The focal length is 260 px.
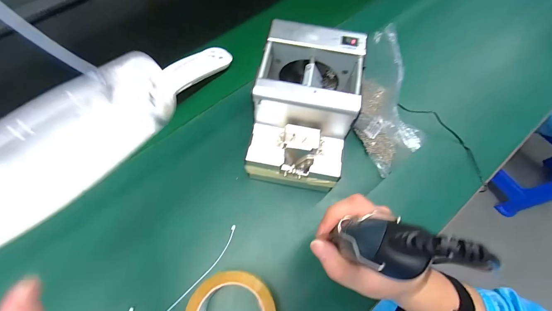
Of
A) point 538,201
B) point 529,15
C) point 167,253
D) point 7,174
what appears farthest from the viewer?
point 538,201

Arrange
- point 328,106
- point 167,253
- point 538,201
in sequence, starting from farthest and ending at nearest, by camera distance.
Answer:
point 538,201, point 167,253, point 328,106

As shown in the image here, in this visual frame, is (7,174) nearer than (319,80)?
Yes

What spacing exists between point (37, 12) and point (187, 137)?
1.347ft

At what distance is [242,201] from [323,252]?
0.242 m

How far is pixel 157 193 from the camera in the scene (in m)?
0.416

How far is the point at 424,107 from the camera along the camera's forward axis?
563 millimetres

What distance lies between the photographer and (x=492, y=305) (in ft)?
0.908

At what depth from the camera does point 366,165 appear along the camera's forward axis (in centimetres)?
42.2

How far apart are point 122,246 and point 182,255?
8.6 centimetres

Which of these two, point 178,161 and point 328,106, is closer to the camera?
point 328,106

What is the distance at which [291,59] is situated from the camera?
35.4 cm

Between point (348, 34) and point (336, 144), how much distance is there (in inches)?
5.55

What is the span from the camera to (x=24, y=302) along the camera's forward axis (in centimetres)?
15.8

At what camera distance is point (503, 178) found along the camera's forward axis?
104.1cm

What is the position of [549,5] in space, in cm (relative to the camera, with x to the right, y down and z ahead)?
(60.9, -33.5, 57.5)

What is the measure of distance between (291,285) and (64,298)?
296mm

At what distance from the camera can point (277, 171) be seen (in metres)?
0.351

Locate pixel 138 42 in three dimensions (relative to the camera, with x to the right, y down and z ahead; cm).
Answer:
(-65.3, -53.9, 122.6)

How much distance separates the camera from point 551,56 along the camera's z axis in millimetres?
524

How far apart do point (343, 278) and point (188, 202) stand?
0.966 feet

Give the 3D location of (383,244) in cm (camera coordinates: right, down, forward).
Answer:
(6.5, 5.4, 15.6)

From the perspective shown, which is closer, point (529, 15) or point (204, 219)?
point (204, 219)
